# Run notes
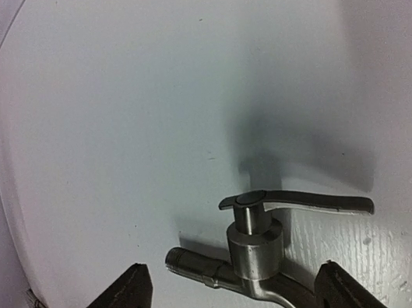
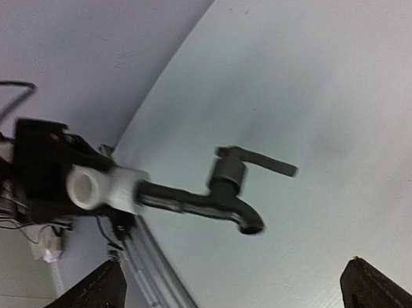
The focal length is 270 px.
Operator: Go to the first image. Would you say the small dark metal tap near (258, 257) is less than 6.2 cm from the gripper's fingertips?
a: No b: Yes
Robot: b: Yes
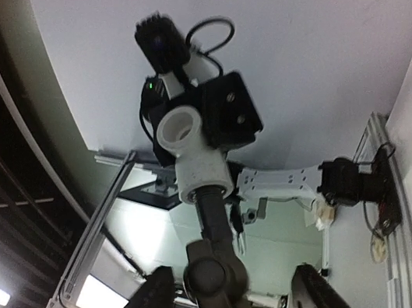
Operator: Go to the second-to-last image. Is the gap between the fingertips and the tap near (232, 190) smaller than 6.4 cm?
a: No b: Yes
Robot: a: No
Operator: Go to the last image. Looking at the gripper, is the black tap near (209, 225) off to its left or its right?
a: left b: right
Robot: a: left
